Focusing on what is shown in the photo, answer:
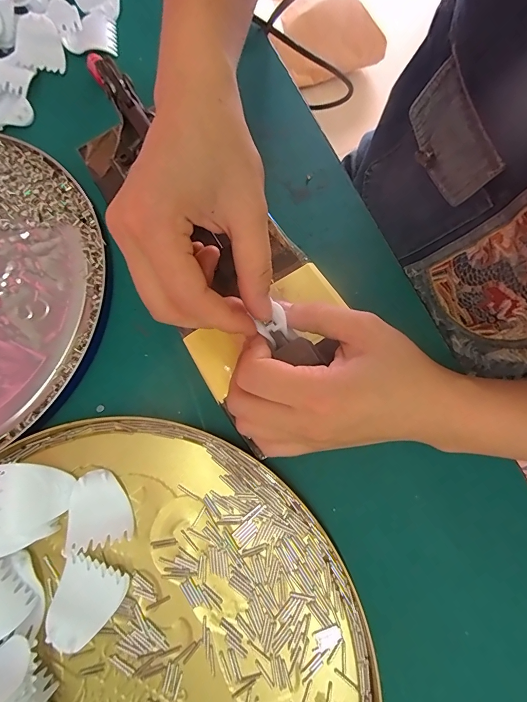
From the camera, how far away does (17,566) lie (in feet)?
0.74

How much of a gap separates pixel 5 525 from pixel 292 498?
0.17 meters

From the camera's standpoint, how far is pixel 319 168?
0.29 m

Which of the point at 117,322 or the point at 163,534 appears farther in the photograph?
the point at 117,322

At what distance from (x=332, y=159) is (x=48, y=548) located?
337mm

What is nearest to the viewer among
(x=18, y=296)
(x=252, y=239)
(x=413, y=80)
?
(x=252, y=239)

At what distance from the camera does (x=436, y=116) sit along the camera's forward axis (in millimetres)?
268

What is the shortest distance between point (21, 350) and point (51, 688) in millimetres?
204

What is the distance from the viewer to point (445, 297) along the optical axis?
0.31 metres

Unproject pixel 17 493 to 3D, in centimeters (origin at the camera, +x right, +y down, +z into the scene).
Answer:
(-14.8, 8.6, 22.6)

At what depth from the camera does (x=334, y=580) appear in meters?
0.23

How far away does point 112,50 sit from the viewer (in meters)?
0.33

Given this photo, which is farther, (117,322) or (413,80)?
(413,80)

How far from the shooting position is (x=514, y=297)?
257 mm

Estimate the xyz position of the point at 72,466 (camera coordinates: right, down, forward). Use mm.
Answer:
(-127, 77, 250)

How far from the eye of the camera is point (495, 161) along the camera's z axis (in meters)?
0.24

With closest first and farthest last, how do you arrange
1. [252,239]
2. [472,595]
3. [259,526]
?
1. [252,239]
2. [259,526]
3. [472,595]

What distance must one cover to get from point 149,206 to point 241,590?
0.22 metres

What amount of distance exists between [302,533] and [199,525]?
6.5 cm

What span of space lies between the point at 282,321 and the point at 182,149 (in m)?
0.10

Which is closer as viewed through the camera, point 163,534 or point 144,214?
point 144,214

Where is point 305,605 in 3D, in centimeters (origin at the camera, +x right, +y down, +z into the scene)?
(2.5, 15.2, 22.4)

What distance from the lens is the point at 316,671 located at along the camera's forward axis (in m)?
0.21
